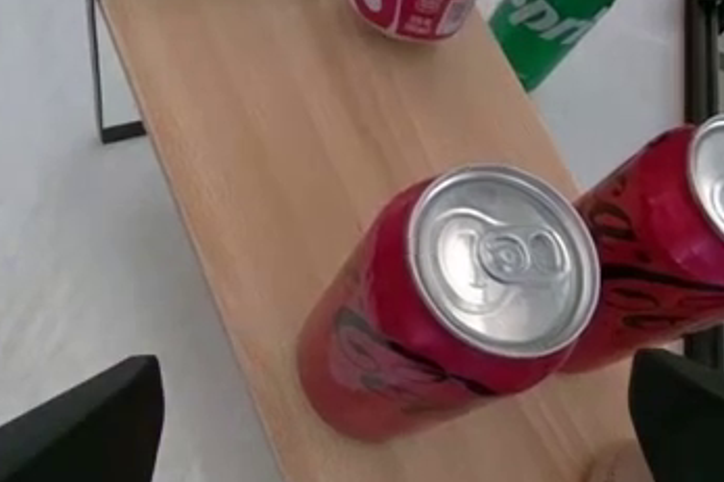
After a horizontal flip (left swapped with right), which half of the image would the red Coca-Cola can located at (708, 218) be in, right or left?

left

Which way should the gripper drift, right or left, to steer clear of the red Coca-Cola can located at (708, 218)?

left

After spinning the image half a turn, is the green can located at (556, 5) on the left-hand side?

yes

